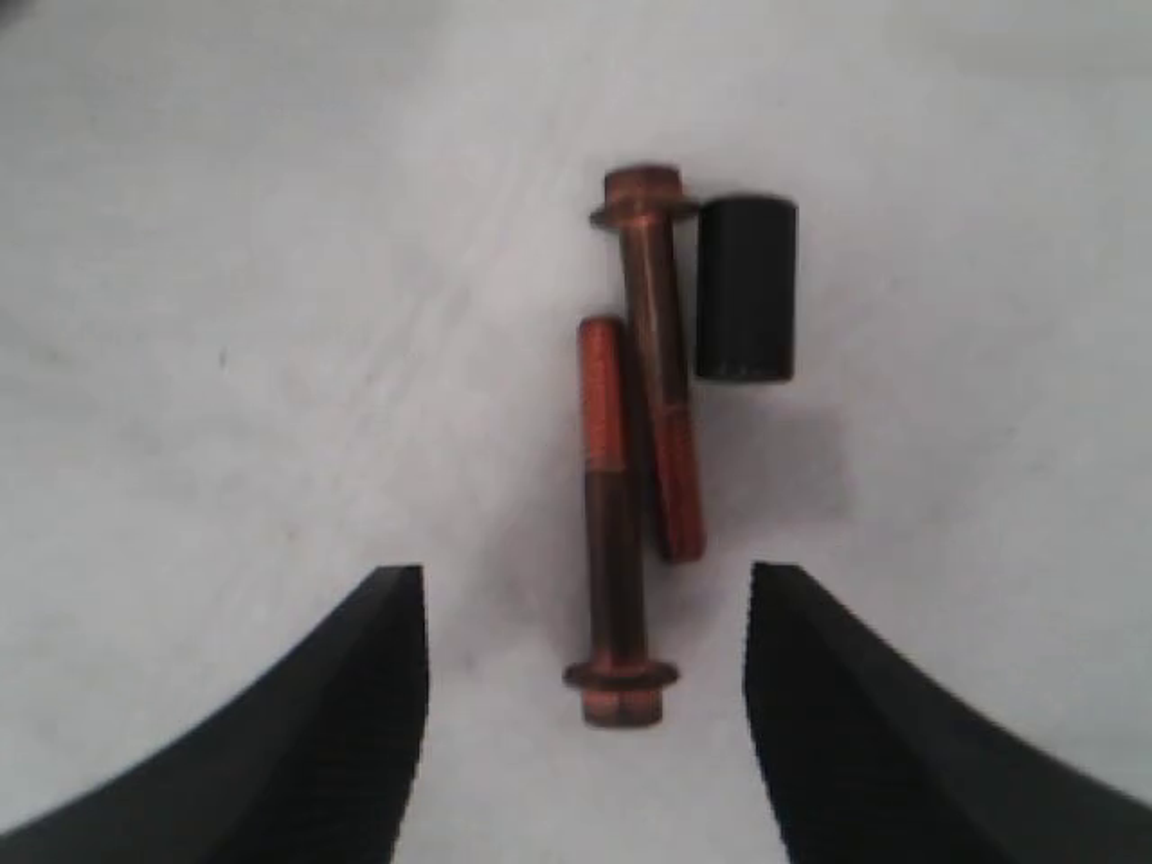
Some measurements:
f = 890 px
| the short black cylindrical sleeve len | 33 mm. |
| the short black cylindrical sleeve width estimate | 17 mm. |
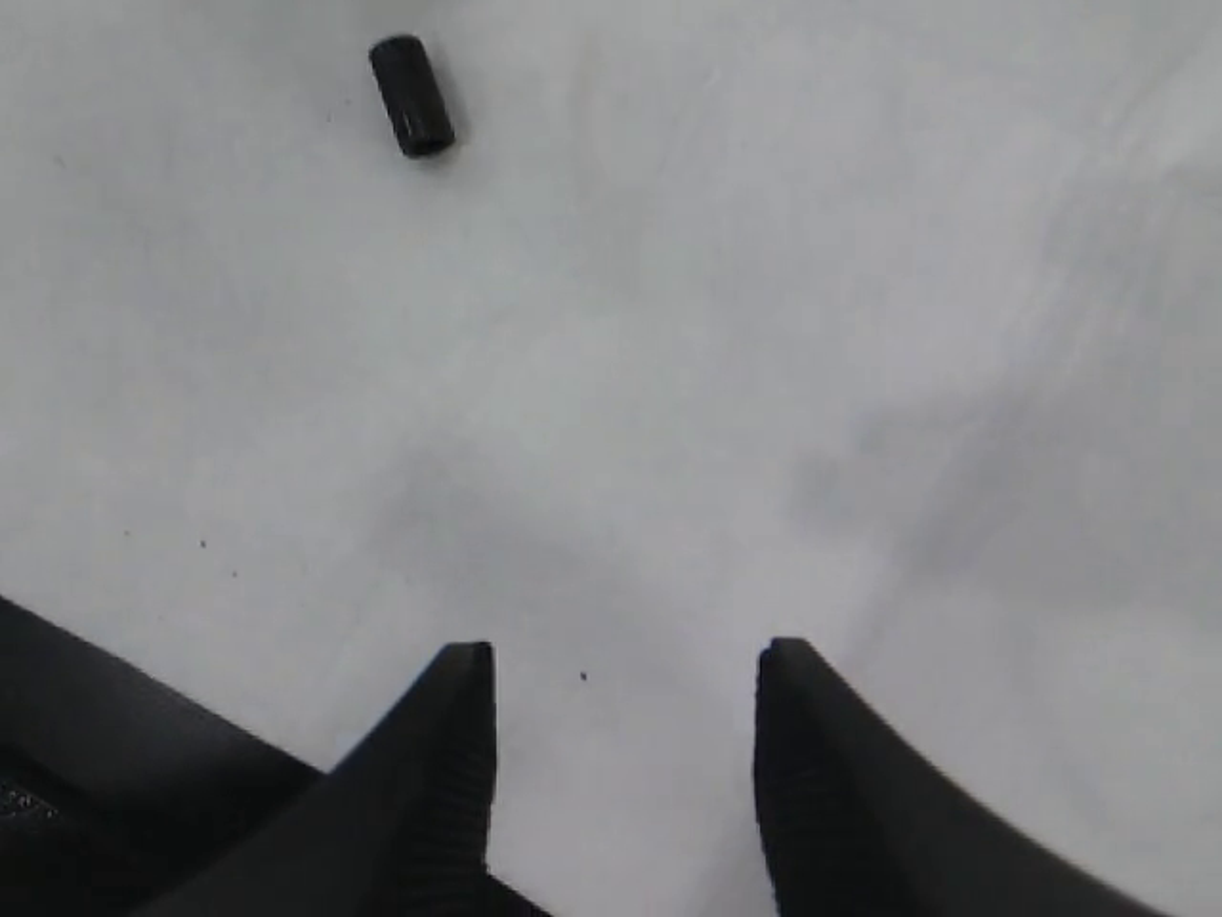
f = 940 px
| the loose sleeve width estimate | 18 mm. |
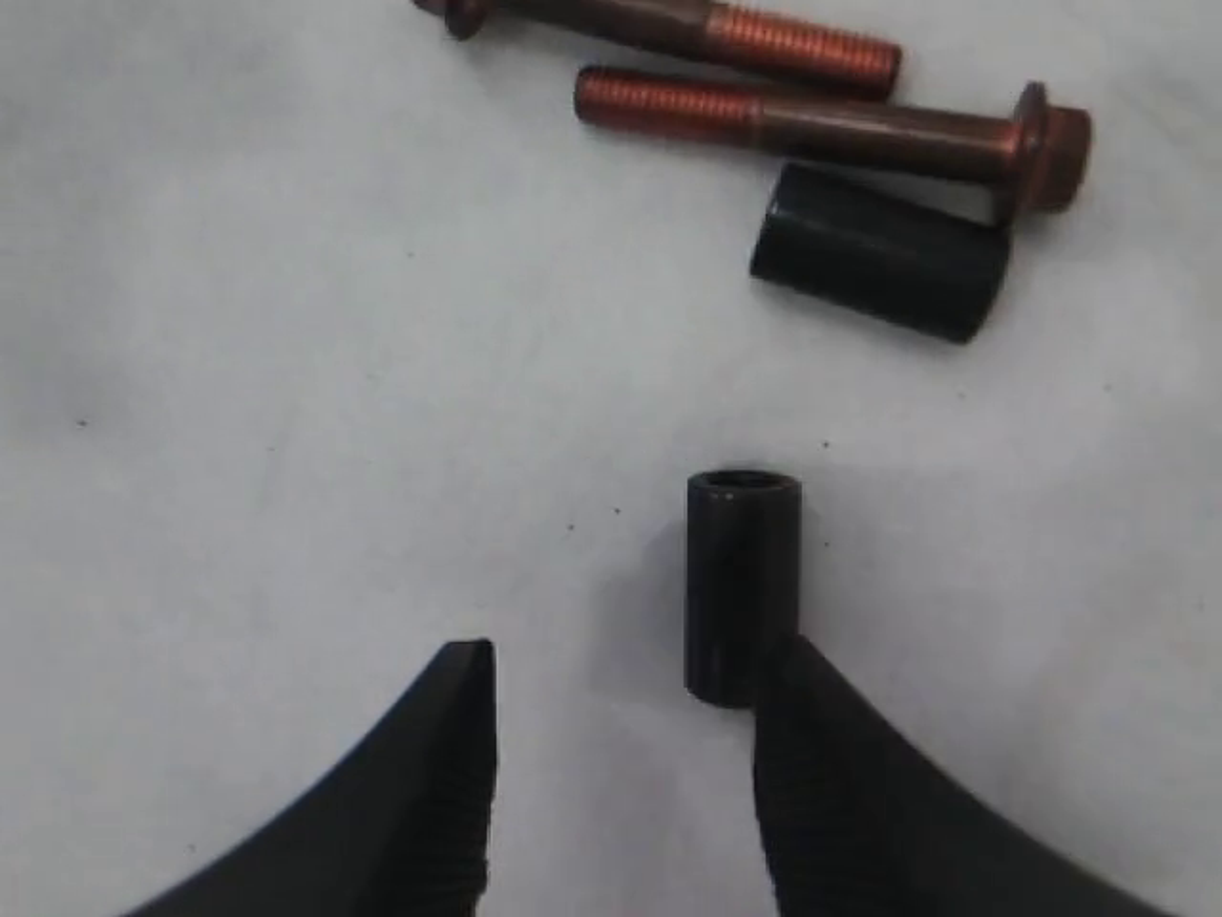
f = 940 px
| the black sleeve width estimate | 16 mm. |
